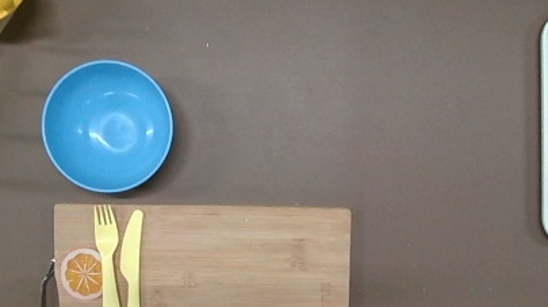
If you set the blue bowl at x=108, y=118 next to the orange at x=81, y=264 on a table, which would be smaller?
Answer:
The orange
Is it left or right that the blue bowl at x=108, y=118 needs to move in order to be horizontally centred in the image?
Answer:
Right
Should the orange at x=81, y=264 go down or up in the frame in order to reach the blue bowl at x=108, y=118?
Answer:
Up
Which direction on screen, down or up, brings the blue bowl at x=108, y=118 to the pale yellow plastic knife at x=129, y=260?
Answer:
Down
